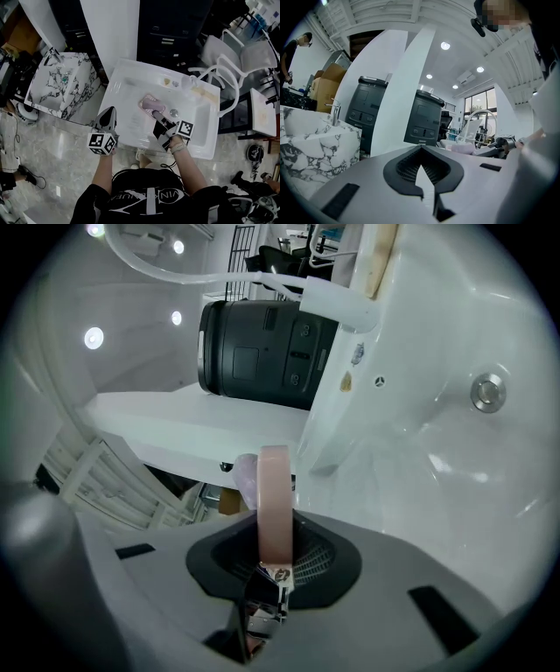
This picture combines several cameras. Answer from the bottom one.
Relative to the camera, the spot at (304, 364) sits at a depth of 56 centimeters.
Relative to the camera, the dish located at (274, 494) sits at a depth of 9 centimeters.
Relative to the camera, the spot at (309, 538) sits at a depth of 7 centimeters.
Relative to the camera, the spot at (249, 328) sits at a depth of 48 centimeters.
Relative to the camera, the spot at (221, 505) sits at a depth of 126 centimeters.
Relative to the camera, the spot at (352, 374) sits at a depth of 20 centimeters.
